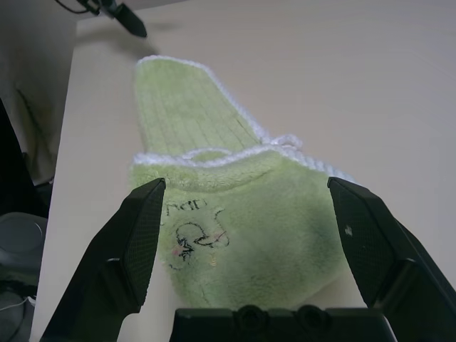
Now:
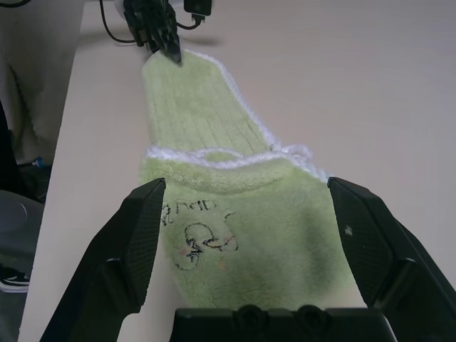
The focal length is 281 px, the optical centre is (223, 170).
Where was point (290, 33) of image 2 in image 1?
[277, 23]
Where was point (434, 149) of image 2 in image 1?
[431, 123]
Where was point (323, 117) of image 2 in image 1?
[312, 104]
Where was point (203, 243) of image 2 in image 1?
[194, 241]
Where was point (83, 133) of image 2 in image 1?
[78, 147]
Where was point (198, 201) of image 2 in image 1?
[188, 202]
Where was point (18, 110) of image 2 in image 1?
[30, 132]
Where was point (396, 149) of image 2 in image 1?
[390, 127]
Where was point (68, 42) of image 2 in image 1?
[69, 60]
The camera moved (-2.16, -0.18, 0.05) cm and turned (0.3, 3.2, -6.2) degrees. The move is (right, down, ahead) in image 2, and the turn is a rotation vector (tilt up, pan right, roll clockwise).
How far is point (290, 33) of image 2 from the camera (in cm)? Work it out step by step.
In image 1: (277, 23)
Lens distortion: small
With the camera's turn undone = (277, 23) rotated by (-0.3, -3.2, 6.2) degrees = (276, 32)
Parallax in x = 276 − 290 = -14 px
Pixels from centre = 276 − 223 = 53 px
Depth = (focal length × move right − pixels from centre × move ahead) / parallax = (281 × (-2.16) − 53 × 0.05) / (-14) = (-606.96 − 2.65) / (-14) = -609.61 / (-14) = 43.5 cm
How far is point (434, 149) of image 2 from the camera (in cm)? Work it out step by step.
In image 1: (431, 123)
Lens distortion: small
With the camera's turn undone = (431, 123) rotated by (-0.3, -3.2, 6.2) degrees = (411, 147)
Parallax in x = 411 − 434 = -23 px
Pixels from centre = 411 − 223 = 188 px
Depth = (focal length × move right − pixels from centre × move ahead) / parallax = (281 × (-2.16) − 188 × 0.05) / (-23) = (-606.96 − 9.4) / (-23) = -616.36 / (-23) = 26.8 cm
